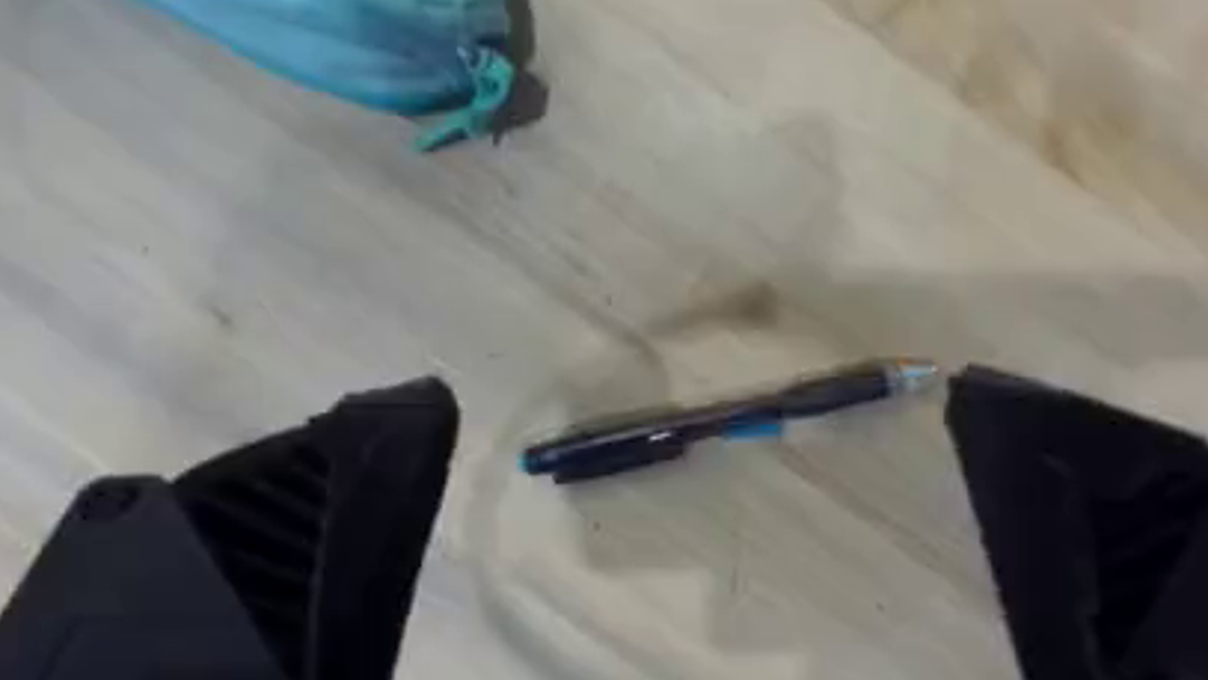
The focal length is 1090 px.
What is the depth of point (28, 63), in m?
0.382
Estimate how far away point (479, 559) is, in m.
0.384
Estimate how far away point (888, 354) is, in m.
0.376
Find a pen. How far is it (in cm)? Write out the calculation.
Pixel: (728, 420)
Endpoints: (520, 464), (929, 378)
Apparent size = √((929 − 520)² + (464 − 378)²) = 418 px
Actual size ≈ 14.5 cm
Depth = focal length × actual size ÷ apparent size = 1090 × 14.5 ÷ 418 = 37.8 cm
